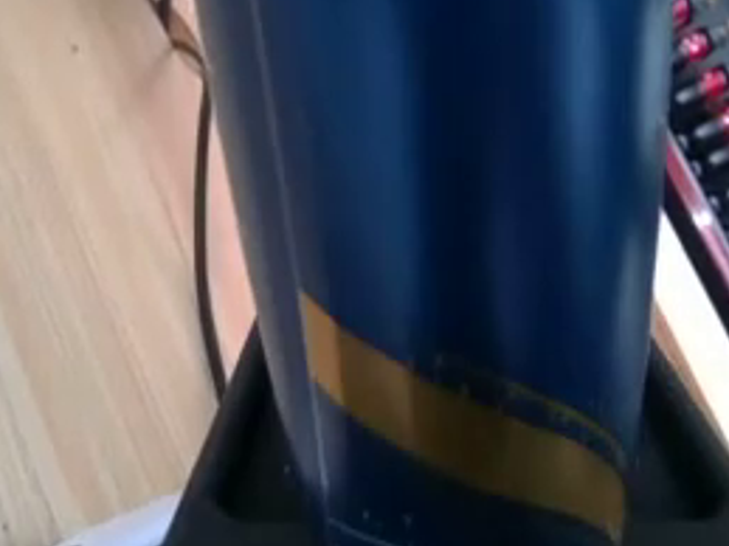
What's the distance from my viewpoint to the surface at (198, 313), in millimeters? 335 millimeters, roughly.
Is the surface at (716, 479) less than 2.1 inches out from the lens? no
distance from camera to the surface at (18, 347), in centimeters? About 23.0 centimeters from the camera.
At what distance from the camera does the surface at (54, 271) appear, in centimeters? 26.2 centimeters from the camera.
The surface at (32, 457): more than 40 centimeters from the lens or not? no
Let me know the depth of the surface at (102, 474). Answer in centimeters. 23.7 centimeters.
